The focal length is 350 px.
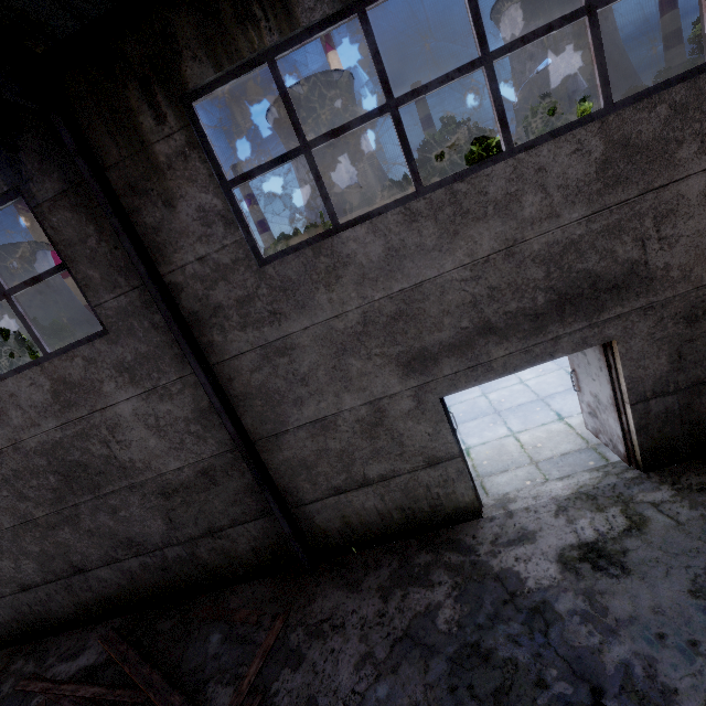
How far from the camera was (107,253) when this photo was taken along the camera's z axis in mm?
4676

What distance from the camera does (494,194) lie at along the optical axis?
420 cm

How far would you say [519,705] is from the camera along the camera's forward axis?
344cm

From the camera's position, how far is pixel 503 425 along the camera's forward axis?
304 inches

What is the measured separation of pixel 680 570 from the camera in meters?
3.93

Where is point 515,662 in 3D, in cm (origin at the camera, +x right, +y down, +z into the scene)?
(173, 329, 375)

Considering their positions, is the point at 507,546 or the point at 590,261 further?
the point at 507,546

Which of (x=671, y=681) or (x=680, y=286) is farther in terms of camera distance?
(x=680, y=286)

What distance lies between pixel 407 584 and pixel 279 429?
288 cm

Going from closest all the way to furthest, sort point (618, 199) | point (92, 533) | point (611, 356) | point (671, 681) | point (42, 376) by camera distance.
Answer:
point (671, 681) → point (618, 199) → point (611, 356) → point (42, 376) → point (92, 533)

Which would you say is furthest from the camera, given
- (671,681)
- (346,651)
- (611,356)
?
(611,356)

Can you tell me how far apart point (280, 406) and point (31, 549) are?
18.3 feet

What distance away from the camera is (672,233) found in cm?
422

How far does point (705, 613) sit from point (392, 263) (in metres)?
4.91

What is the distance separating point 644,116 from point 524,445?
5.34 meters

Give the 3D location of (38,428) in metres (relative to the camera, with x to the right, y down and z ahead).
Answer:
(-4.97, 1.19, 5.57)

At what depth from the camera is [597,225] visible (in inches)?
167

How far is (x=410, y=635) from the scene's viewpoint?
14.4 feet

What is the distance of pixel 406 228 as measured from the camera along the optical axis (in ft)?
14.4

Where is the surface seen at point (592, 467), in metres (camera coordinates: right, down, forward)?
(3.93, 1.87, 5.79)

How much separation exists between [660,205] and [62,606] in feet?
37.9

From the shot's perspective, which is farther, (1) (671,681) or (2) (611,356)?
(2) (611,356)

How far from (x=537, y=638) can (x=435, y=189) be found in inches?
206
